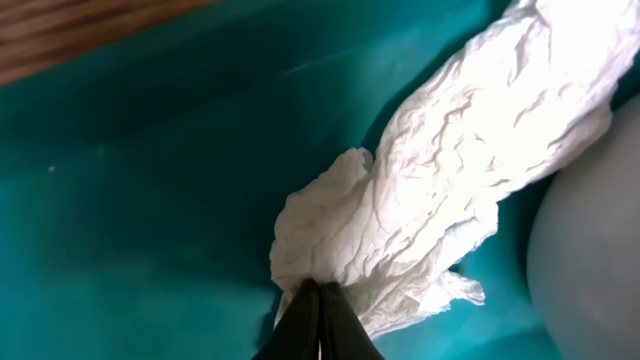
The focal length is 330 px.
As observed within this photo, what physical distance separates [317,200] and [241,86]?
32mm

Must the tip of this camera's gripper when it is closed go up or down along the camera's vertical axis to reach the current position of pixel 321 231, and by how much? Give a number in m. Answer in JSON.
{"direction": "up", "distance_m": 0.021}

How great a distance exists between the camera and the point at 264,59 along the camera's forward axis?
0.072 metres

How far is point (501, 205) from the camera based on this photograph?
0.298 ft

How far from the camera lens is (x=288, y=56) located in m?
0.072

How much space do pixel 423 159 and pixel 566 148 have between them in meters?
0.036

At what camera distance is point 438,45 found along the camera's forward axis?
7.5 cm

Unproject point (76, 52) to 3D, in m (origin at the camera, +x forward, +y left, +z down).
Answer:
(0.073, 0.056, -0.029)

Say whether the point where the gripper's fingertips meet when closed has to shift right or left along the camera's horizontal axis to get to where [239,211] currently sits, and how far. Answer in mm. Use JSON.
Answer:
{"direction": "left", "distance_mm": 21}

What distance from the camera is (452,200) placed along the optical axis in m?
0.079

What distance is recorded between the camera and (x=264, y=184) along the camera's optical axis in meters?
0.083

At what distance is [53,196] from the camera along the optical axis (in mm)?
84

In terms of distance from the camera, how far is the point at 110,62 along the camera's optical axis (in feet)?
0.243

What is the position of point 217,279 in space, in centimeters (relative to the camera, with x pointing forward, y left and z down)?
(9.7, 3.1, 2.9)

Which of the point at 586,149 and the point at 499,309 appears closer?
the point at 586,149

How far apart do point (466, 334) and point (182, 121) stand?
4.31 inches

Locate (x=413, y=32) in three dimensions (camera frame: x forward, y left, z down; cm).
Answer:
(7.3, -2.1, -3.4)

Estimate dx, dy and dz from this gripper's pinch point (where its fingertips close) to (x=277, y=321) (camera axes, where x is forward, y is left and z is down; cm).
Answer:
(0.4, 1.3, 1.0)

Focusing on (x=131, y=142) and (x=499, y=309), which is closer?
(x=131, y=142)

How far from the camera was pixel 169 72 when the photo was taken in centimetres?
7.4

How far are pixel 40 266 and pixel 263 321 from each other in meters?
0.065

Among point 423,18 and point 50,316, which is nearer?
point 423,18

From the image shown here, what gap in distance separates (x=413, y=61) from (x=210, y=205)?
62 millimetres

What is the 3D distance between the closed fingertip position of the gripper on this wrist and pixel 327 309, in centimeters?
2.2

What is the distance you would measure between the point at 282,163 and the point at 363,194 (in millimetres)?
21
